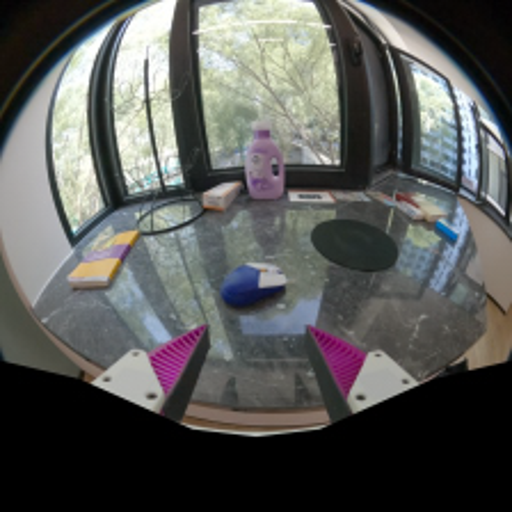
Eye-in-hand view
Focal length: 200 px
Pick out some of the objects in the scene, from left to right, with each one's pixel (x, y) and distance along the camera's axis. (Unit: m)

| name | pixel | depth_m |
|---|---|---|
| small white box | [220, 197] | 0.592 |
| blue computer mouse | [250, 284] | 0.295 |
| purple detergent bottle | [261, 184] | 0.628 |
| small white box | [293, 195] | 0.678 |
| white card | [341, 195] | 0.672 |
| black round mat | [353, 245] | 0.413 |
| small white box | [412, 211] | 0.520 |

